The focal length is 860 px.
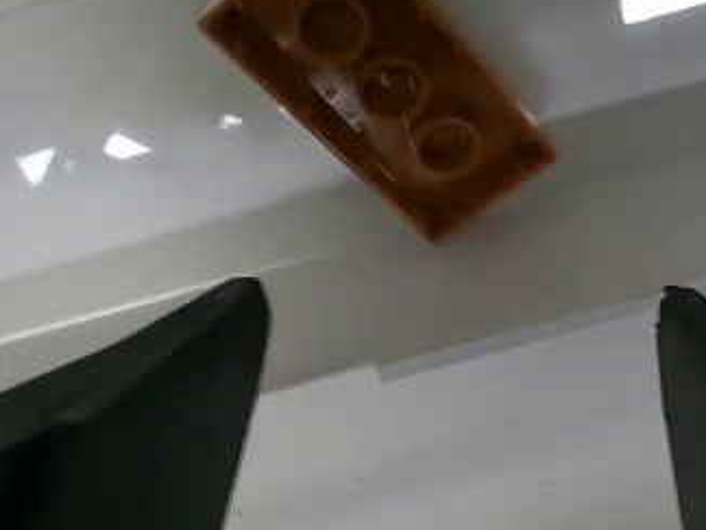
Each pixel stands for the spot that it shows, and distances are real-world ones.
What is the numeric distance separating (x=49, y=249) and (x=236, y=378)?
0.233 feet

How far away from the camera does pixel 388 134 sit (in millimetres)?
161

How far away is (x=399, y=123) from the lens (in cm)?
16.0

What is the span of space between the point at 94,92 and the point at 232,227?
39mm

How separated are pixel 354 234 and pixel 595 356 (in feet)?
0.255

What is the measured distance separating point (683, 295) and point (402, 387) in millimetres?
107

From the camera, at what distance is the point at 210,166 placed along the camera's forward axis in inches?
7.06

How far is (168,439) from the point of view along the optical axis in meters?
0.114

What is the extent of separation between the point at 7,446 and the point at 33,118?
103mm

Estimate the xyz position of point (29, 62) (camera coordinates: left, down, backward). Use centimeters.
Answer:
(5.8, -3.7, -16.4)

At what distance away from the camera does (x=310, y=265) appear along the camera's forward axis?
195mm

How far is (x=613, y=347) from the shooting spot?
0.221m

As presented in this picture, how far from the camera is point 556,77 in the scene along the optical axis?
168mm

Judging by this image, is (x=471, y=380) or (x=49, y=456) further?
(x=471, y=380)

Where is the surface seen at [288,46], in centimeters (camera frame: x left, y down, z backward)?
(1.1, -3.7, -14.8)

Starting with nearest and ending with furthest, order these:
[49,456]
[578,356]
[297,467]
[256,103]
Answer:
[49,456]
[256,103]
[578,356]
[297,467]

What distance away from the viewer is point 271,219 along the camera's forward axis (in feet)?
0.617

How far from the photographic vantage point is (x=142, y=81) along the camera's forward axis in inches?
6.58

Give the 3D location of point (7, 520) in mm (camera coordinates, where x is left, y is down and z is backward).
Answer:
(29, 22, -80)

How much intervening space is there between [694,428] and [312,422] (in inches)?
5.11

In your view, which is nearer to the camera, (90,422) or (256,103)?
(90,422)

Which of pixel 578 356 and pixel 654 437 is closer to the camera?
pixel 578 356

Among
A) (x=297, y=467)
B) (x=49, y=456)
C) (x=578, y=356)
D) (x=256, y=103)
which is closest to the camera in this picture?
(x=49, y=456)
